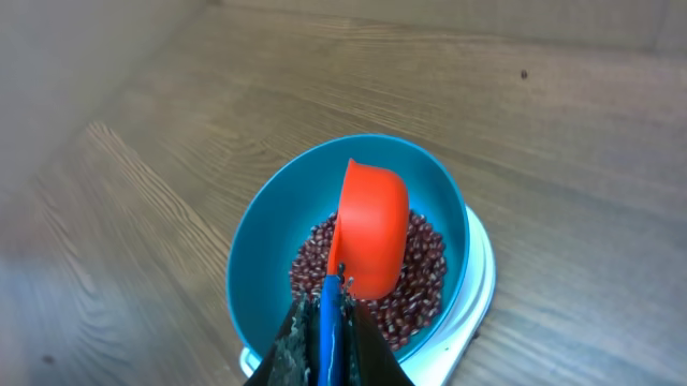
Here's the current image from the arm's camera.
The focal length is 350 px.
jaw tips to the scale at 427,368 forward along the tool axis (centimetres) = 9.3
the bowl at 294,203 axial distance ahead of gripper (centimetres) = 19.1
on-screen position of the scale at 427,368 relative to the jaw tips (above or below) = below
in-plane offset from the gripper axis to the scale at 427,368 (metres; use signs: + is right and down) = +0.059, +0.137
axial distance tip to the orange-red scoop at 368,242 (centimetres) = 5.3
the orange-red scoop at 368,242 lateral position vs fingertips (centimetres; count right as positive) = +1.2
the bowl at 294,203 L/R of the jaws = left
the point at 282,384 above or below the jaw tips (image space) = below
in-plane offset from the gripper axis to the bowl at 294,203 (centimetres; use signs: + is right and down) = -4.0, +6.0
